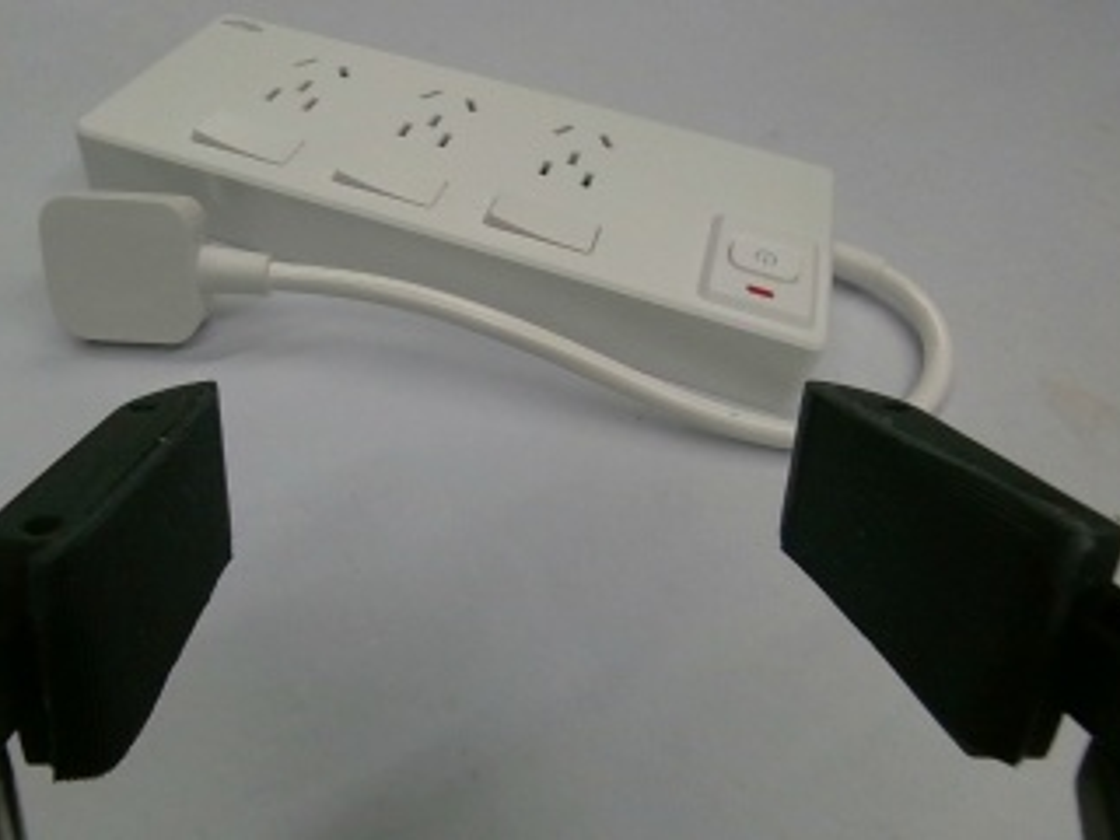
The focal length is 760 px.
### Next: overall length of the plug @ (131, 260). (in centimetres) Just the number.
5.2

### Estimate the real-world distance between the plug @ (131, 260) and the white power strip @ (621, 229). (in centimetres) Just the number.
12.5

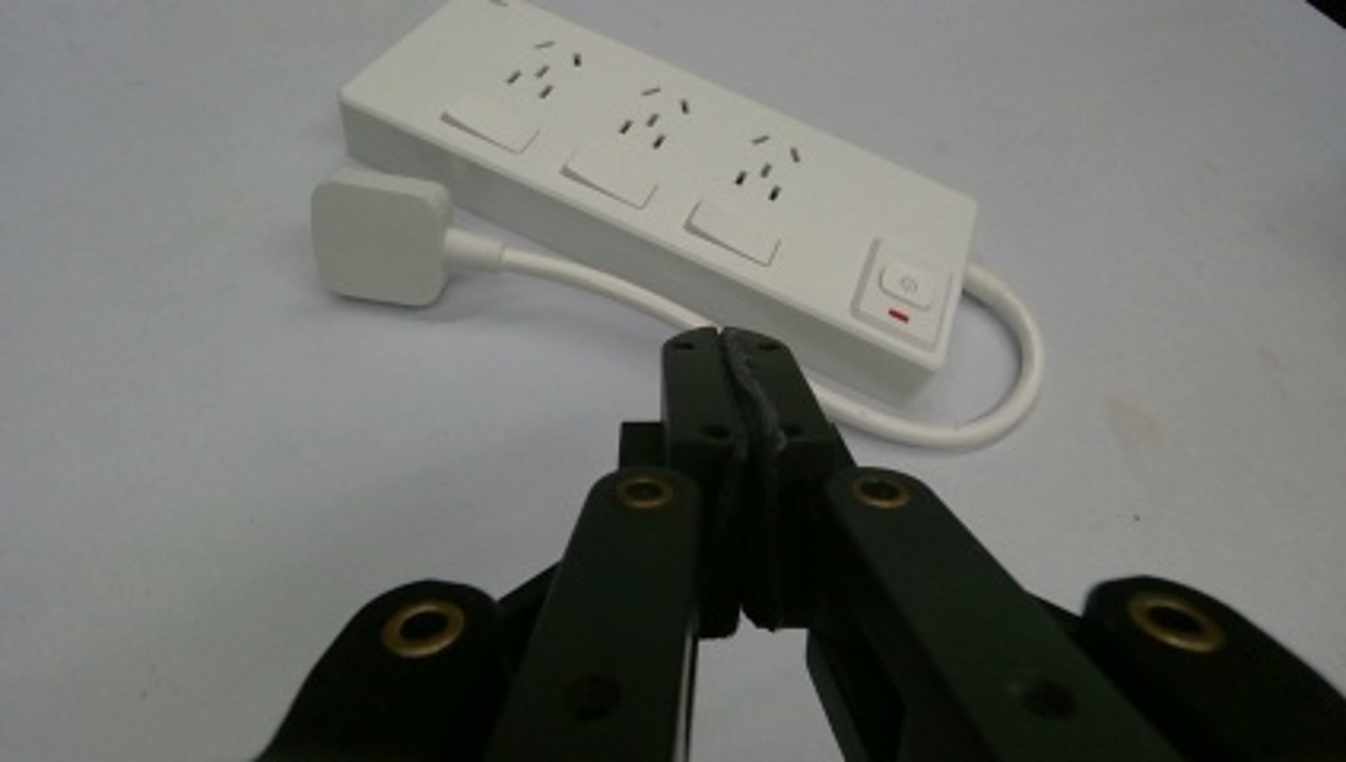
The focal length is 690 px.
### Estimate the real-world distance between the white power strip @ (690, 192) and the plug @ (388, 246). (in centimetres) Just the number.
9.5

